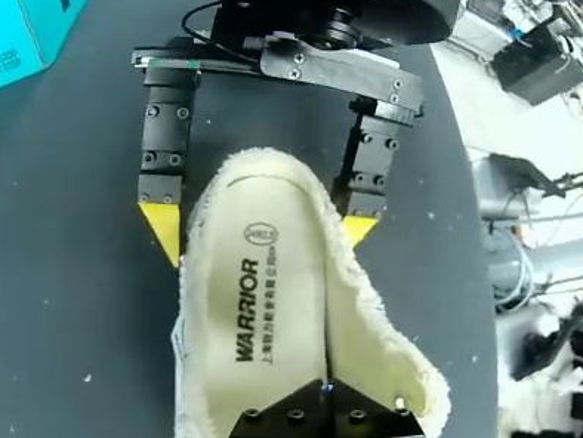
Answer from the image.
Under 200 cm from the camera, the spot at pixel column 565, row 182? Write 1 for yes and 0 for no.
1
